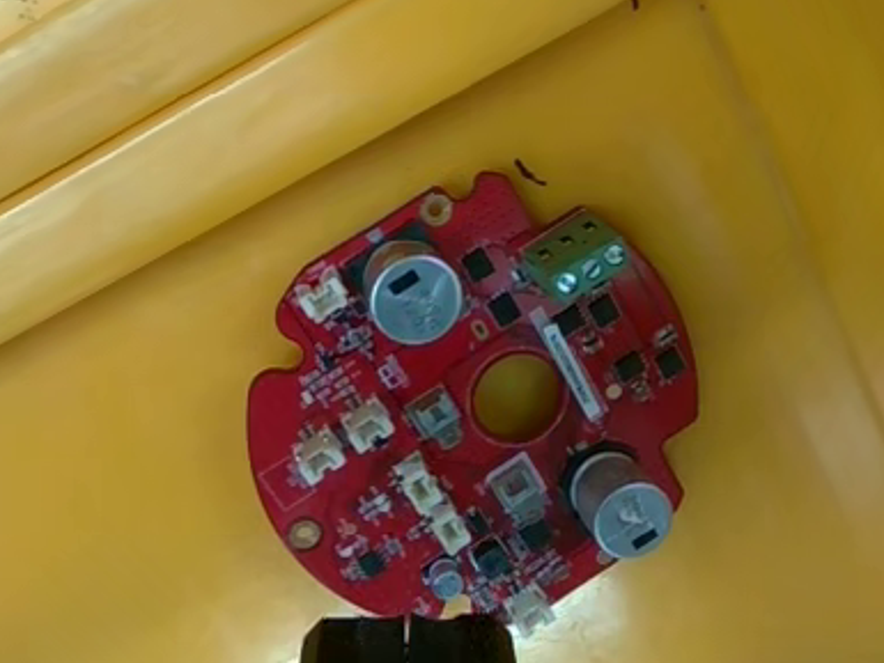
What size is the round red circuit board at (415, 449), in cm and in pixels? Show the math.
Actual size: about 9.2 cm
Edges: (278, 535), (667, 292)
Size in pixels = sqrt((667 - 278)^2 + (535 - 292)^2) = 459 px
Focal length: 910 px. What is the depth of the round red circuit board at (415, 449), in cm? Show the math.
Distance from the camera = focal length * actual size / size in pixels = 910 * 9.2 / 459 = 18.2 cm
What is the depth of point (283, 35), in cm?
10.4
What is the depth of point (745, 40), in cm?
16.0
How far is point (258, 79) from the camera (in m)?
0.105
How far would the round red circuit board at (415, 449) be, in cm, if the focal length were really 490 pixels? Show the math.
Distance from the camera = focal length * actual size / size in pixels = 490 * 9.2 / 459 = 9.8 cm
